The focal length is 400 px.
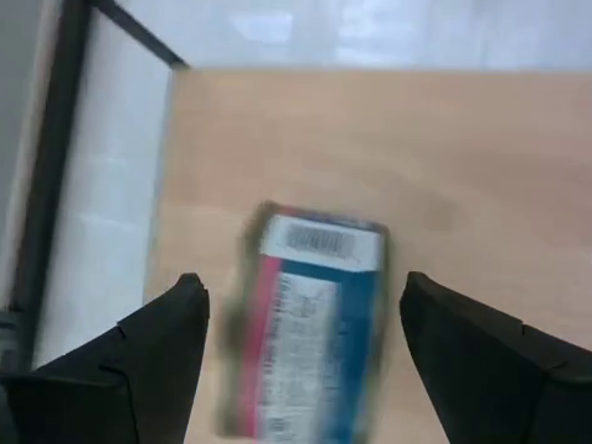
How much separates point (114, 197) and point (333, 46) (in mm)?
173

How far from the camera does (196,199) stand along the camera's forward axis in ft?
0.669

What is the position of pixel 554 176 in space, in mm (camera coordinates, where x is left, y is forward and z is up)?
(-109, 177, 19)

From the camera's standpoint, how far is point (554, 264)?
0.177m

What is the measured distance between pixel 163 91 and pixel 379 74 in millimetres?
145

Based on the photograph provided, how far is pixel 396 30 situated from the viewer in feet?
0.760

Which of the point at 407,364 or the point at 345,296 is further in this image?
the point at 407,364

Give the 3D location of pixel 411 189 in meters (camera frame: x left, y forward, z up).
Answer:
(-0.052, 0.187, 0.015)

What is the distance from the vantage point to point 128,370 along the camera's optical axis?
2.27 inches

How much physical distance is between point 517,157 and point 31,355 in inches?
12.69

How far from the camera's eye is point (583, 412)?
2.11 inches

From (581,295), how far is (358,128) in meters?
0.119

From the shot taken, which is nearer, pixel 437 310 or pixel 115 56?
pixel 437 310

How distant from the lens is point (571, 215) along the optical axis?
0.176 meters

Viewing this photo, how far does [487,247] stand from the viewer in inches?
7.15

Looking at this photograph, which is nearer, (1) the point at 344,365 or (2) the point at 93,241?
(1) the point at 344,365

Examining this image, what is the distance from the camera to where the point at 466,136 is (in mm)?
183
